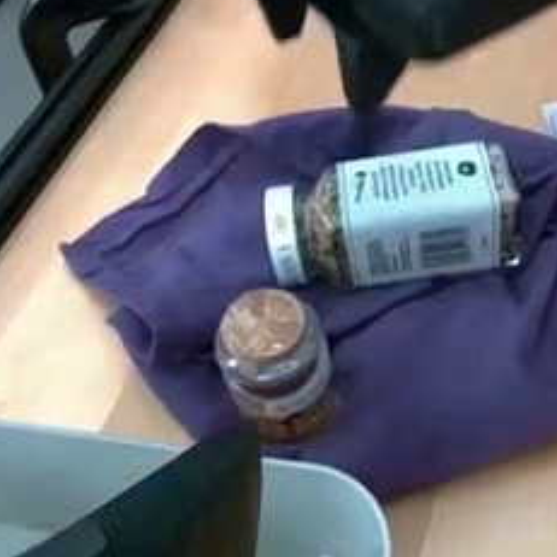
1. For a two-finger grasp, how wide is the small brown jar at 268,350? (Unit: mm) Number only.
40
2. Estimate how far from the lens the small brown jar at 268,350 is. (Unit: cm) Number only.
27.5
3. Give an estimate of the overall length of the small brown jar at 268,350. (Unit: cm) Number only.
6.0
